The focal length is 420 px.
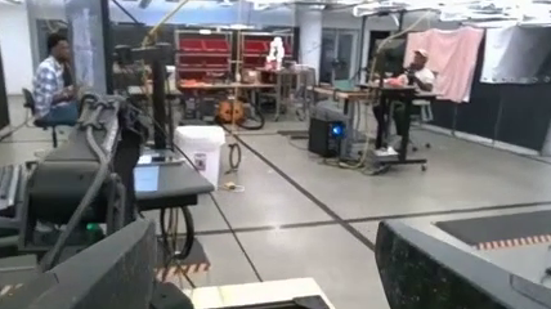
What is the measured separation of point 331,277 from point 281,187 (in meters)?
1.677

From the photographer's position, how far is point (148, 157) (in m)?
1.375

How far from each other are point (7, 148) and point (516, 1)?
6431 millimetres

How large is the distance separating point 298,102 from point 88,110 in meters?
5.987

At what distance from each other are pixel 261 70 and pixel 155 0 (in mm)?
1682

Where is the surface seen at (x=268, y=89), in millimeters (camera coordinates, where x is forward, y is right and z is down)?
(6228, -118, -962)

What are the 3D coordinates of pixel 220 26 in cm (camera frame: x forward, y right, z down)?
(567.5, -75.6, -174.9)

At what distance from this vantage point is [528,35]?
5220 millimetres

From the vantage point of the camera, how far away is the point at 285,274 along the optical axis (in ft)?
8.461

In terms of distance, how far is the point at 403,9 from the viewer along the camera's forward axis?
19.153 feet

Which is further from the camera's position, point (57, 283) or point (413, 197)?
point (413, 197)

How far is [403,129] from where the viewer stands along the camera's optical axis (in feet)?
16.309

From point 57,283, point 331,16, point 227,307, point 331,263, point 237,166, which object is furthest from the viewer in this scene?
point 331,16

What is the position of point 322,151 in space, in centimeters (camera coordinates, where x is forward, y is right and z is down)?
(536.1, 58.0, -3.8)

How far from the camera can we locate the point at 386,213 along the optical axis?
11.951 feet

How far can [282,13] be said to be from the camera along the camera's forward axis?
581.8 centimetres

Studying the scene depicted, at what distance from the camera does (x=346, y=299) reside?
2.362 metres

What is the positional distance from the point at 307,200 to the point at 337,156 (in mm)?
1500

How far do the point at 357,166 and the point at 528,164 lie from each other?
214.8 centimetres

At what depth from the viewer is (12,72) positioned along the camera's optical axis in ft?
16.317

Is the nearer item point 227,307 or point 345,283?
point 227,307

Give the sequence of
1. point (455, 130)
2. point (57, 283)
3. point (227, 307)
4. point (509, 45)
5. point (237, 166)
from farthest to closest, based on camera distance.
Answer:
point (455, 130) → point (509, 45) → point (237, 166) → point (227, 307) → point (57, 283)

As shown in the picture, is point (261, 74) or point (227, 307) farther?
point (261, 74)
